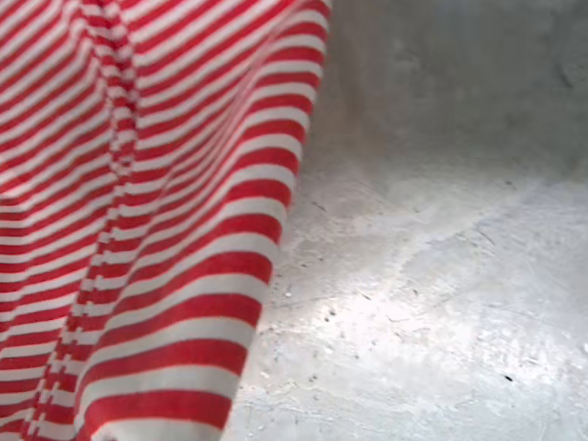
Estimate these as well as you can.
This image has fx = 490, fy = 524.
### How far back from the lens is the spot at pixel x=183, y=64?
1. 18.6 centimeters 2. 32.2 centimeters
1.

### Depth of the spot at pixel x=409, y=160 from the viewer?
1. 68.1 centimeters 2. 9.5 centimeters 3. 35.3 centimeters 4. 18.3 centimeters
4.

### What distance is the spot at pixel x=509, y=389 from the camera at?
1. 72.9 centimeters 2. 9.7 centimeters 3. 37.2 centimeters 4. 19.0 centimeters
4.

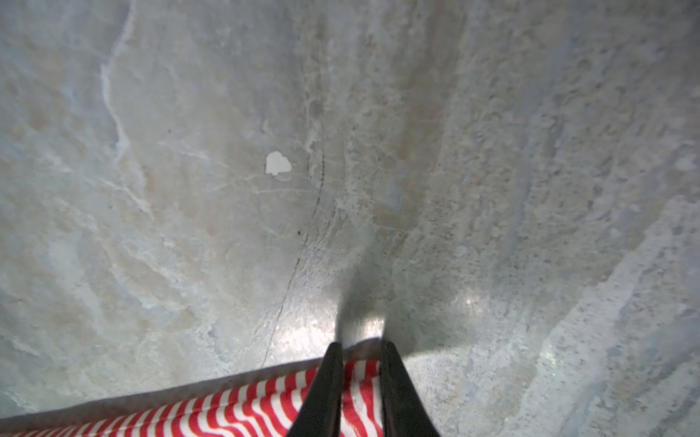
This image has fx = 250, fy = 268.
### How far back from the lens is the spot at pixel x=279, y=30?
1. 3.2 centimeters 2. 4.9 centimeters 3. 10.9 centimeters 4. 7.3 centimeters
4.

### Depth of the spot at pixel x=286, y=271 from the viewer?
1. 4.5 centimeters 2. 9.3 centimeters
2.

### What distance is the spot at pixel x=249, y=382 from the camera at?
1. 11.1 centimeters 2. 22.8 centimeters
1.

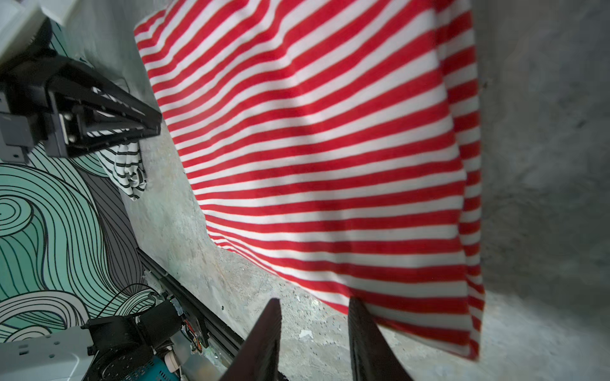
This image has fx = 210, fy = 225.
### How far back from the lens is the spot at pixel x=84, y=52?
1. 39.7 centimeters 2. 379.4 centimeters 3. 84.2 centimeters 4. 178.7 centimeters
1.

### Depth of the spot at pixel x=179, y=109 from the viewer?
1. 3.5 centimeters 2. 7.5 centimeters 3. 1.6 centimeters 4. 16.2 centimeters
4.

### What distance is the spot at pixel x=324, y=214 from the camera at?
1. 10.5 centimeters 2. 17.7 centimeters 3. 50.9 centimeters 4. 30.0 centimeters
1.

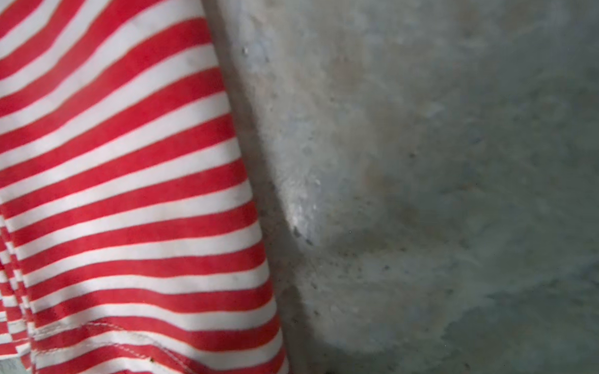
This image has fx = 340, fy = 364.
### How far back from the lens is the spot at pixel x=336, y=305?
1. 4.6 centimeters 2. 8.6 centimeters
2.

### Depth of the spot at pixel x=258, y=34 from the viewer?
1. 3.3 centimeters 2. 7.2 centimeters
2.

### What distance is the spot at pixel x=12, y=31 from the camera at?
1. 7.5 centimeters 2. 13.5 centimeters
1.

